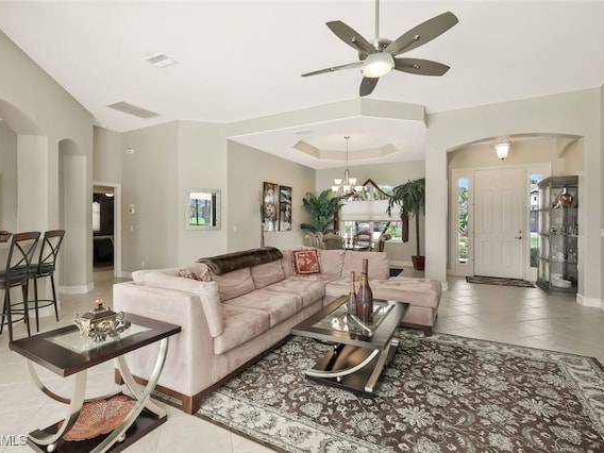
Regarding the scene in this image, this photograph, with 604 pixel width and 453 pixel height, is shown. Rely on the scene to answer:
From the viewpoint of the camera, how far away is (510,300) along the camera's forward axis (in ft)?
16.8

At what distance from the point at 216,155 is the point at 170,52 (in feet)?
8.18

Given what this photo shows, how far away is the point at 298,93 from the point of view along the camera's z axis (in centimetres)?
493

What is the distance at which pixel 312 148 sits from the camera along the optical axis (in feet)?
27.1

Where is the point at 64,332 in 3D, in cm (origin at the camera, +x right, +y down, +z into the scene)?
(-142, 63, 189)

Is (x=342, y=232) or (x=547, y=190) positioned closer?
(x=547, y=190)

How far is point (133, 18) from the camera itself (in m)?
3.25

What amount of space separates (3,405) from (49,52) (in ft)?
13.3

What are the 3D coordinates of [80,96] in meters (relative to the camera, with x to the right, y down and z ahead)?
(-3.53, -2.07, 5.04)

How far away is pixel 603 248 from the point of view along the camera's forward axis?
4740 millimetres

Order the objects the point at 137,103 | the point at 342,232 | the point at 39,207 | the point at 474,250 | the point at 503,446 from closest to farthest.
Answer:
1. the point at 503,446
2. the point at 39,207
3. the point at 137,103
4. the point at 474,250
5. the point at 342,232

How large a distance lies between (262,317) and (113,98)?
4.56m

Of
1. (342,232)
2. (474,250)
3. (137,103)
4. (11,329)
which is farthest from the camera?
(342,232)

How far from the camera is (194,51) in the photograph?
3.84m

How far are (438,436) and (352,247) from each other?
5.40 meters

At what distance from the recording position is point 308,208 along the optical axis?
905 centimetres

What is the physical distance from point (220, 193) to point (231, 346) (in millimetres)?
4313

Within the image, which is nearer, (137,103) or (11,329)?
(11,329)

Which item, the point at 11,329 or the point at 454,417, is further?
the point at 11,329

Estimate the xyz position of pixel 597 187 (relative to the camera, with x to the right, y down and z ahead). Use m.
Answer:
(4.29, -0.57, 4.82)

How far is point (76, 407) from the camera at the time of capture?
1.63m

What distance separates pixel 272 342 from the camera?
298 centimetres

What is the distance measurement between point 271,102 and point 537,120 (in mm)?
4144
